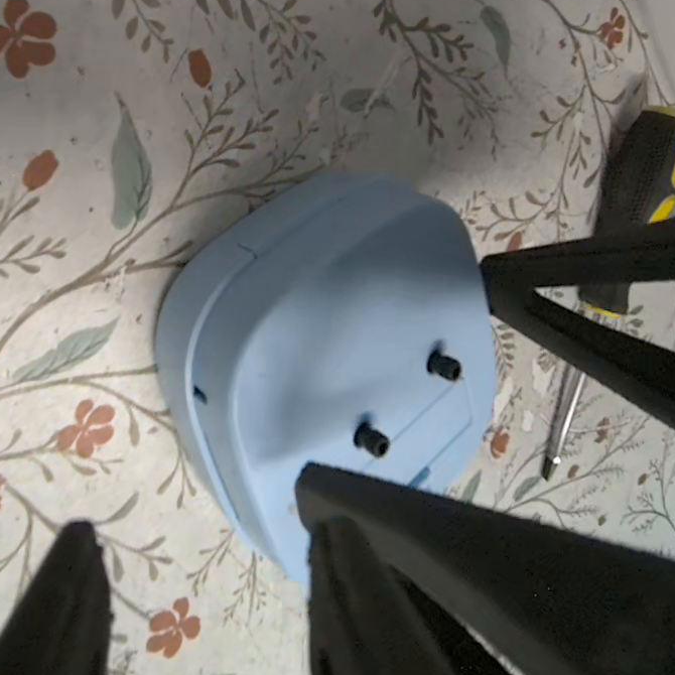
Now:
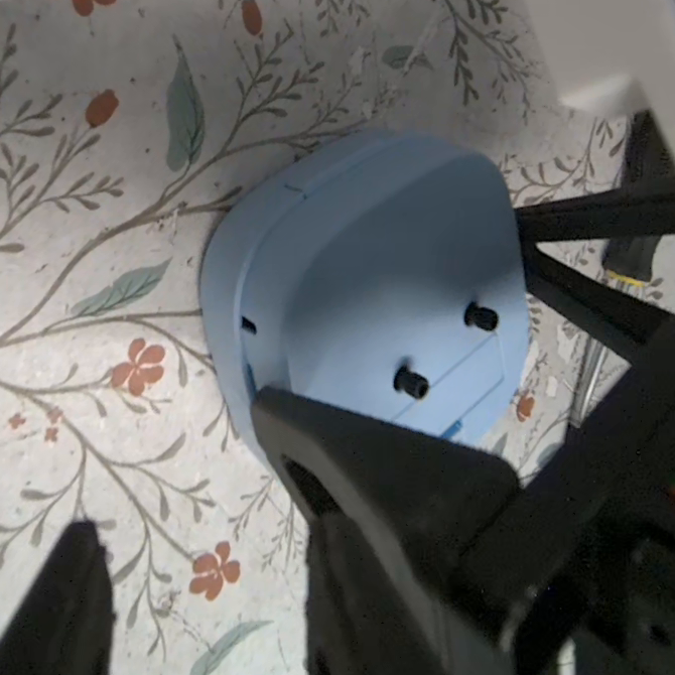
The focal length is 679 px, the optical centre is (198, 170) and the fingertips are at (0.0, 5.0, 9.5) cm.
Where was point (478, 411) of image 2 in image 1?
[447, 455]
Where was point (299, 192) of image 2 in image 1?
[252, 251]
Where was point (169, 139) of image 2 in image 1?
[114, 197]
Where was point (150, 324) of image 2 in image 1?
[98, 385]
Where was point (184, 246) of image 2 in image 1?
[133, 304]
